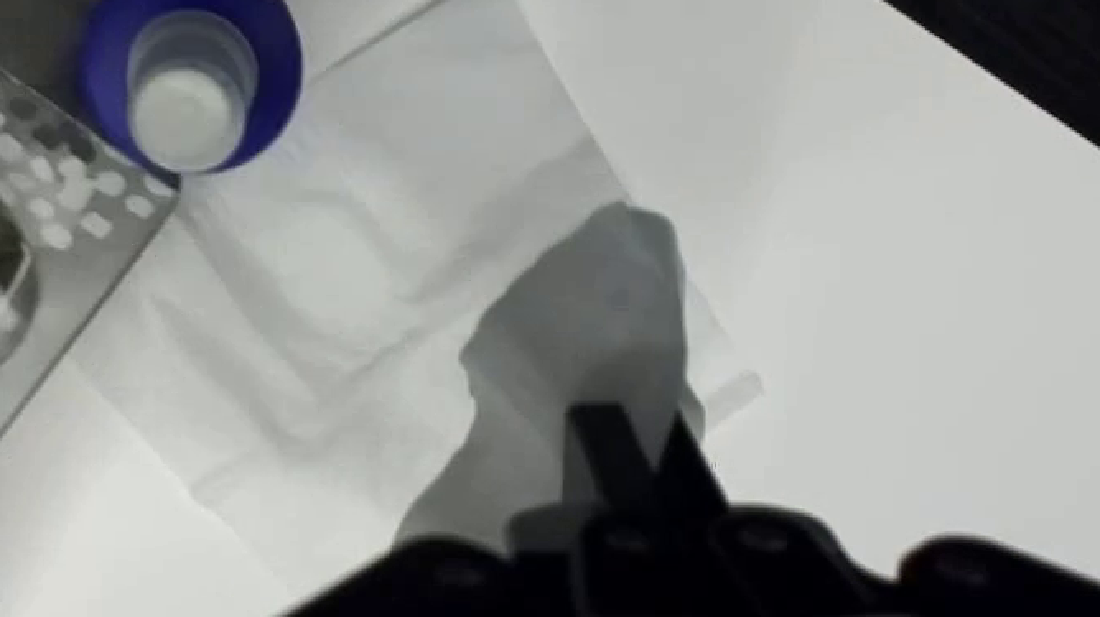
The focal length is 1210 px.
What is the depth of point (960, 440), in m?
0.513
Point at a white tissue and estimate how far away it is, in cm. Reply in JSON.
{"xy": [270, 344], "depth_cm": 44.4}
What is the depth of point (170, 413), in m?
0.451
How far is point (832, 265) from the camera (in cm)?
47.4
